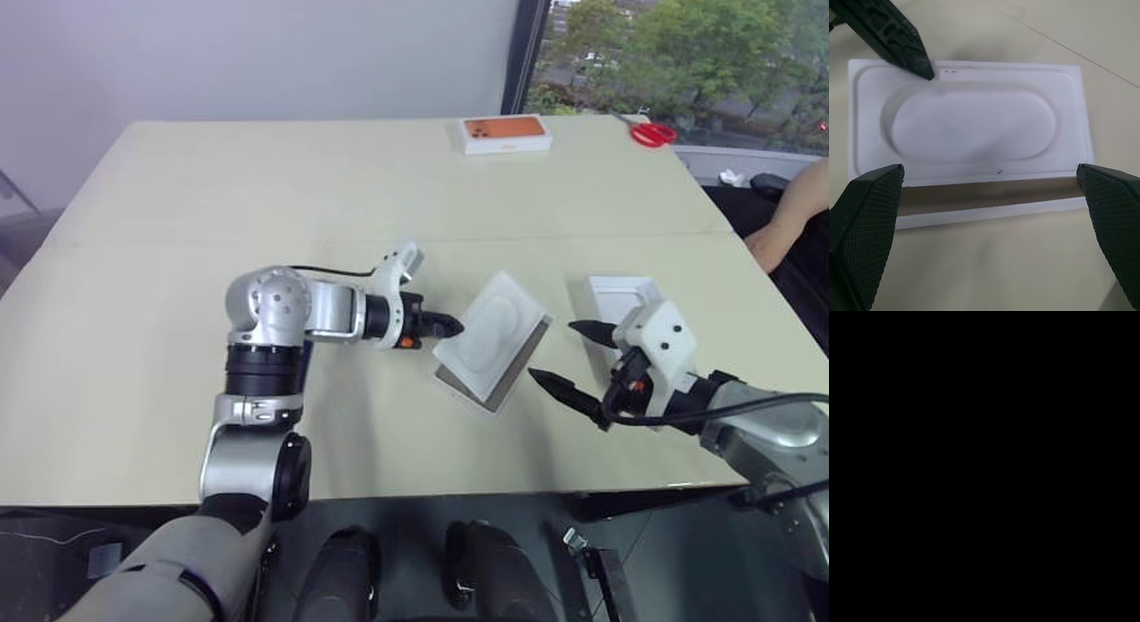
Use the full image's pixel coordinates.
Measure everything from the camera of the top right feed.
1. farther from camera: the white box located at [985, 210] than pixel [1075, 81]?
No.
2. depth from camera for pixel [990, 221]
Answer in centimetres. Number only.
16.9
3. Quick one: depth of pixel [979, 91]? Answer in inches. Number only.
7.4
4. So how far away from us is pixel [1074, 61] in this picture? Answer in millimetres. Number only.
298
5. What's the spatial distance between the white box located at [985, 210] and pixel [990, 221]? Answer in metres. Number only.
0.008
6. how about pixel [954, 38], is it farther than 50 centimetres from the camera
No.
